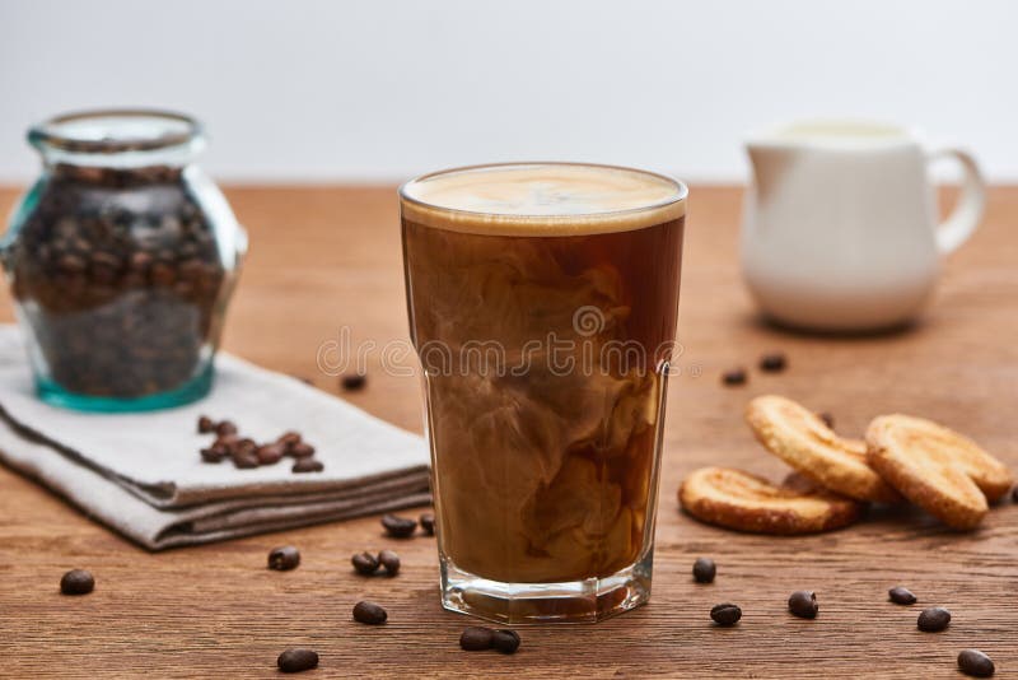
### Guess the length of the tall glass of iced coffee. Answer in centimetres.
13.2 centimetres

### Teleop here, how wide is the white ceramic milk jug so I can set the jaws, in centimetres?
10.6 centimetres

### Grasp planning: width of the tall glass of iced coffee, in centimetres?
7.0 centimetres

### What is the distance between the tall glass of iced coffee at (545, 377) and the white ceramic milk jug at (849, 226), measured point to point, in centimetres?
33.3 centimetres

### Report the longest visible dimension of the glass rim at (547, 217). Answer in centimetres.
8.5 centimetres

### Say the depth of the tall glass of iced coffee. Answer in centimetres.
63.4 centimetres

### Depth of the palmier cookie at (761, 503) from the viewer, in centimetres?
71.8 centimetres

